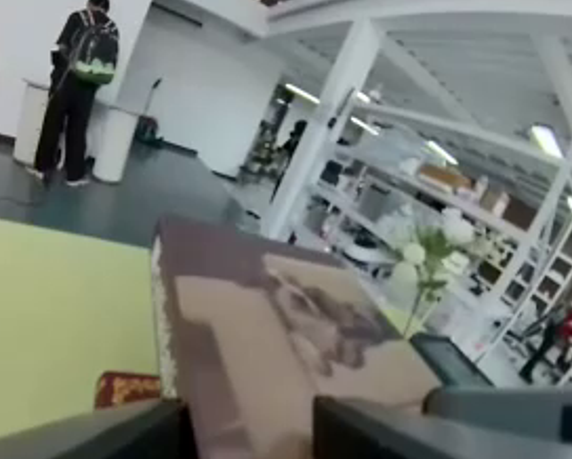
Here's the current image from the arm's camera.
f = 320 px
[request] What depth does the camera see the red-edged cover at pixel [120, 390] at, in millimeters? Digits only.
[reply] 223
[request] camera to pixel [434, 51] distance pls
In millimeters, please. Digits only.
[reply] 3198
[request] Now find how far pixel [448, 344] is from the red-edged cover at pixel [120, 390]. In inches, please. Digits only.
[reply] 24.8
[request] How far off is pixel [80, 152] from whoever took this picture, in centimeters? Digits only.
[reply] 228.9
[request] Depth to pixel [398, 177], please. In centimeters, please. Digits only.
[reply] 217.2
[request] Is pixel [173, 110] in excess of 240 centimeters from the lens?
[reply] yep
